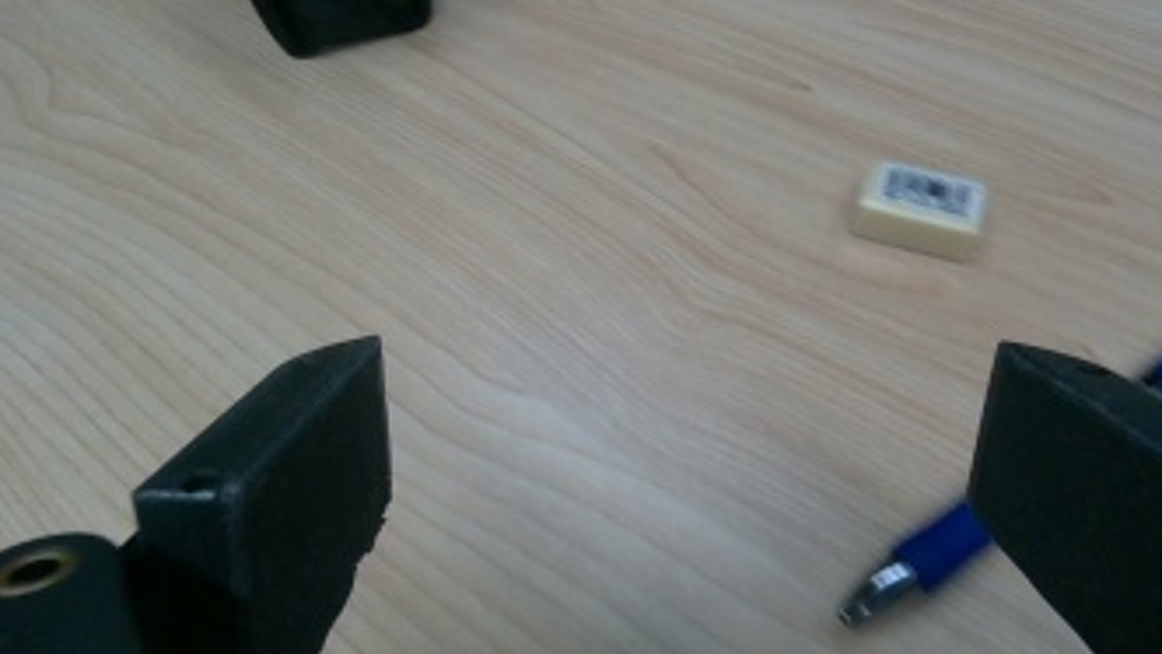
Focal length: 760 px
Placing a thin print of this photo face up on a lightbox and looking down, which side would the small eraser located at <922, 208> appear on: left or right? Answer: right
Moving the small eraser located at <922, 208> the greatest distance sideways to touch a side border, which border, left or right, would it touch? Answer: left
